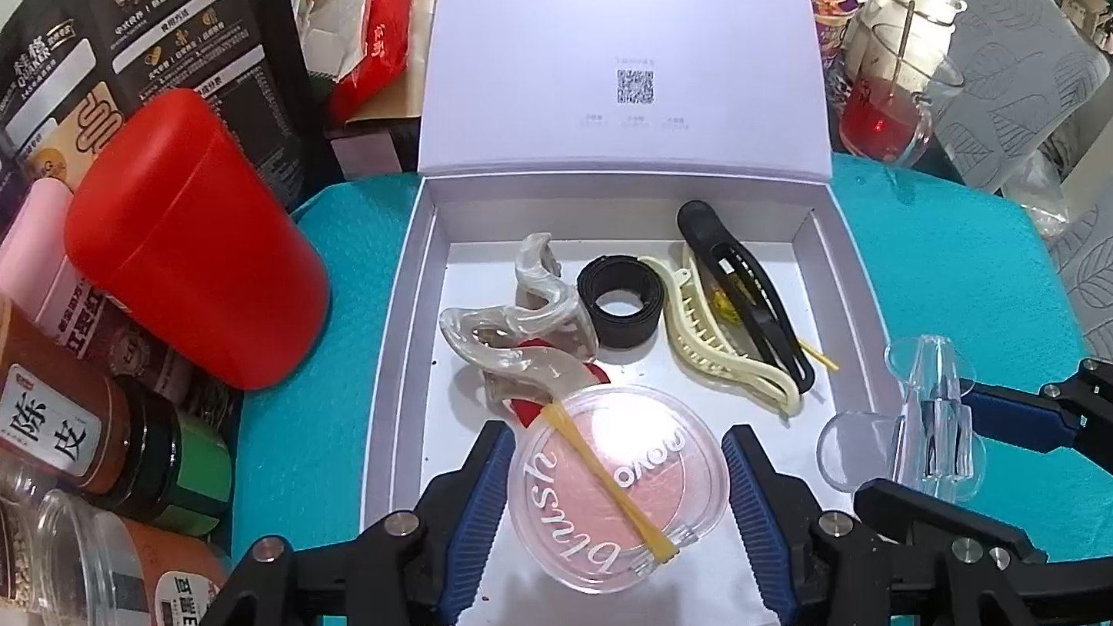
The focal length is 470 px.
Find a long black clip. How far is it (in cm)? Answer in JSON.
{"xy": [738, 281], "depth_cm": 22.8}
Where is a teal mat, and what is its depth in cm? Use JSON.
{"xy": [961, 266], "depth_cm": 28.5}
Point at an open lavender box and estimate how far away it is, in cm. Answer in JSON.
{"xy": [401, 327], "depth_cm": 19.5}
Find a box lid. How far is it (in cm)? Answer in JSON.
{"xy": [628, 18], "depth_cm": 22.1}
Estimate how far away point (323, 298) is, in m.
0.235
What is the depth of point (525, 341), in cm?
19.3
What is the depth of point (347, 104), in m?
0.242
